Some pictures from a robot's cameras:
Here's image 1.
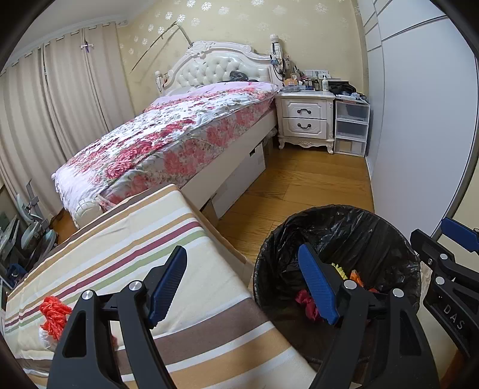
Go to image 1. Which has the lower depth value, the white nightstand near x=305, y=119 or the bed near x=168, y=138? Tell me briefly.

The bed, it seems.

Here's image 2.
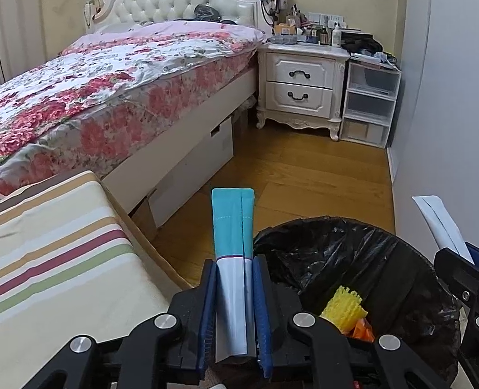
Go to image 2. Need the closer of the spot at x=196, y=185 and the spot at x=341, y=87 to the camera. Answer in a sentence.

The closer one is the spot at x=196, y=185.

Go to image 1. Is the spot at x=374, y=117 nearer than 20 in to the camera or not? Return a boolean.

false

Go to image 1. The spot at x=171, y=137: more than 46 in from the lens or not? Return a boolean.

false

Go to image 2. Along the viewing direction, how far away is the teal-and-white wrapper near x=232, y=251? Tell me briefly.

About 4.9 in.

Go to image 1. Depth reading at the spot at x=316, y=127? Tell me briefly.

Depth: 57.5 in.

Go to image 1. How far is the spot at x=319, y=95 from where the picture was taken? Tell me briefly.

50.1 in, roughly.

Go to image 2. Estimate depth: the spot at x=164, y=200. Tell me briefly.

Somewhere near 43.6 in.

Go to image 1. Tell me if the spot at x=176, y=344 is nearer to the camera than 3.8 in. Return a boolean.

false

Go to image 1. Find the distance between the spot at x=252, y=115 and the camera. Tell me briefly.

46.5 in from the camera.

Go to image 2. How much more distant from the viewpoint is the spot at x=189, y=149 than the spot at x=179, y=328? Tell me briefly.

by 41.7 in

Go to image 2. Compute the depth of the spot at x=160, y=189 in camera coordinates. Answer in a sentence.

I'd estimate 41.8 in.

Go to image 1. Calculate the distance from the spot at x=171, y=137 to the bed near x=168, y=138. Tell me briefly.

Straight line: 0.6 in.

